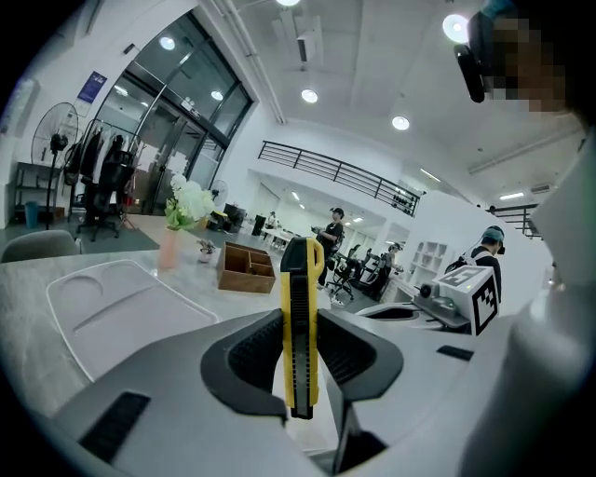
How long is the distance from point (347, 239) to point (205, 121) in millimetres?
6123

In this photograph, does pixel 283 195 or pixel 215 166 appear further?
pixel 283 195

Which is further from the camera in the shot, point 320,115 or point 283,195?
point 283,195

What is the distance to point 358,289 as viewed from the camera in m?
3.318

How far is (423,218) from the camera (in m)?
3.281

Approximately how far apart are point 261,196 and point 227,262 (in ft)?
18.884

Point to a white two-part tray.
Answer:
(112, 313)

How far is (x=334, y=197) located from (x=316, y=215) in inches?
55.33

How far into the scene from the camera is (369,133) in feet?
12.804

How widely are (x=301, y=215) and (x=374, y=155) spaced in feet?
11.834

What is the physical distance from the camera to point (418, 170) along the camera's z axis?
3932mm

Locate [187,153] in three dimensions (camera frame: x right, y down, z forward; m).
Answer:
(-2.745, -2.190, 2.663)

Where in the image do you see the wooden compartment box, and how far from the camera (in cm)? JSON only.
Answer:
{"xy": [247, 266], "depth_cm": 50.5}

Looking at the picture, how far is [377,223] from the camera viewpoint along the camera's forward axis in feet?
15.217

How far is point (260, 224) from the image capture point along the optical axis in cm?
559.6

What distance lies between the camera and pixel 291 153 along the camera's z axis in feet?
14.676

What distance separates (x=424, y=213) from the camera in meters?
3.326

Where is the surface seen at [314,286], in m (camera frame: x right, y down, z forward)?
(0.013, 0.036, 0.107)
